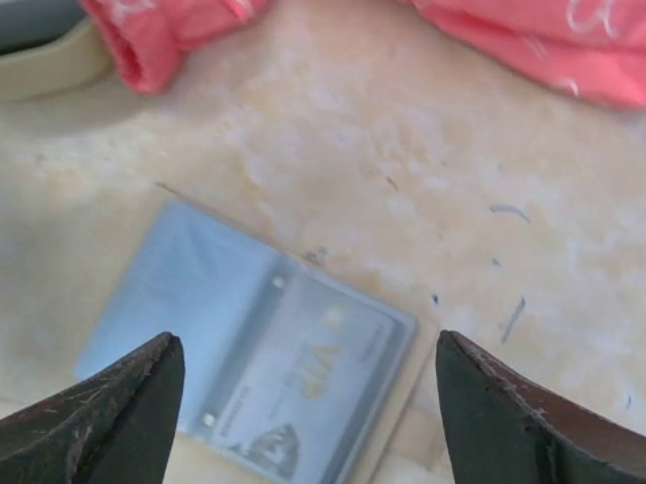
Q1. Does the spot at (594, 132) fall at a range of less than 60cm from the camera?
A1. yes

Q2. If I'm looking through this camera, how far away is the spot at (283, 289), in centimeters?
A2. About 27.7cm from the camera.

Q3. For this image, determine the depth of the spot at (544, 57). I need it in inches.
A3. It's roughly 11.3in from the lens.

